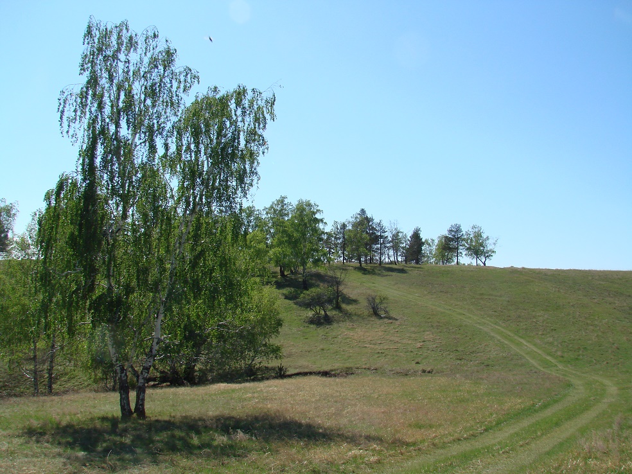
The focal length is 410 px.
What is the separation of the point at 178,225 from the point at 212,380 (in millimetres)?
22379

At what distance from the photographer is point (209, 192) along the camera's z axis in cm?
1852

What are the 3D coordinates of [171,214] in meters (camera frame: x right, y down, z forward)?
(-6.10, -0.93, 17.36)

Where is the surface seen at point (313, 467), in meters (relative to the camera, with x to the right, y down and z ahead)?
(-0.07, 6.99, 12.48)

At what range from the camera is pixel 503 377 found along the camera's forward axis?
33.2 meters

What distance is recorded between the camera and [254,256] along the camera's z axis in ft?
77.3

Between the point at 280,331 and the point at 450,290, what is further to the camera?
the point at 450,290

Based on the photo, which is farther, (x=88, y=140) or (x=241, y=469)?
(x=88, y=140)

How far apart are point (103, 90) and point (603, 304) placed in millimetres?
69679

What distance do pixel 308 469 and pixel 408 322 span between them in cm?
4404

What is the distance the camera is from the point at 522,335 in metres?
48.7

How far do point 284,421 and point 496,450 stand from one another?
8466mm

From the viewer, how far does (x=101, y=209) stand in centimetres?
1642

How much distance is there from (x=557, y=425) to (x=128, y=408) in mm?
19103

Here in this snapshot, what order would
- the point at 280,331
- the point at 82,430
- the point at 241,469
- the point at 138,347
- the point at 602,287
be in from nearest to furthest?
the point at 241,469, the point at 82,430, the point at 138,347, the point at 280,331, the point at 602,287

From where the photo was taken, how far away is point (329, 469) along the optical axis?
12.6 m

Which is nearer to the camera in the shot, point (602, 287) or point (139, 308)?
point (139, 308)

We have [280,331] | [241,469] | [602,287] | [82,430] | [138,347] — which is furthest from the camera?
[602,287]

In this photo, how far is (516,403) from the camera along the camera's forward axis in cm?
2325

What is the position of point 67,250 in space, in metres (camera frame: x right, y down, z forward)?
(-9.78, 0.52, 16.25)

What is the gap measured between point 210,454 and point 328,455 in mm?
3799

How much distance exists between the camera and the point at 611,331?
162 ft

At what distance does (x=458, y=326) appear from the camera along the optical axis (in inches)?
2040
